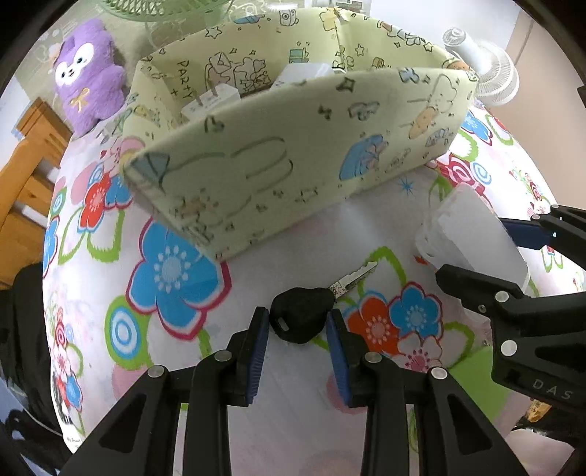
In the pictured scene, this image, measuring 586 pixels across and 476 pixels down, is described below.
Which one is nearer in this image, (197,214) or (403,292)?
(197,214)

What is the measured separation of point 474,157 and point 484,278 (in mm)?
177

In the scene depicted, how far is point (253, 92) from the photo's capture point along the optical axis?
0.170 meters

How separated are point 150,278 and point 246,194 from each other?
0.107 m

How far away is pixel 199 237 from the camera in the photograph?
0.098 m

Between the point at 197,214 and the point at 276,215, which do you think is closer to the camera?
the point at 197,214

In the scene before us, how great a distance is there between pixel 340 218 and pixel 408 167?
2.59 inches

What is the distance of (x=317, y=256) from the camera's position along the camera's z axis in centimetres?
14.0

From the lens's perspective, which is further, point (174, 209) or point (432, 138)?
point (432, 138)

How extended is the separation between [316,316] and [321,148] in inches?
3.19

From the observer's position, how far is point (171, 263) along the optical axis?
141mm

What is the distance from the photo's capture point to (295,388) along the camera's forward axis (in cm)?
11.6

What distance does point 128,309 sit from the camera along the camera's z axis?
0.131 metres

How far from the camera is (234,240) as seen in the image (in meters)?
0.118

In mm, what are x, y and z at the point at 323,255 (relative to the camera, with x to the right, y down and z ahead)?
(17, 0, 140)

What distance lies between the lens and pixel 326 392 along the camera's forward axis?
4.52 inches

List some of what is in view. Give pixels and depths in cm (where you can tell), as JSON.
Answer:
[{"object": "purple plush toy", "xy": [90, 77]}, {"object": "pale yellow cartoon-print box", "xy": [293, 147], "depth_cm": 7.5}, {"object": "black-headed key", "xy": [304, 317], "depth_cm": 11.3}, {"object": "case", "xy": [473, 234], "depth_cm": 9.9}]

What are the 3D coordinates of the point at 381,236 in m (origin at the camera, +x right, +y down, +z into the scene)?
(0.058, -0.013, 0.143)
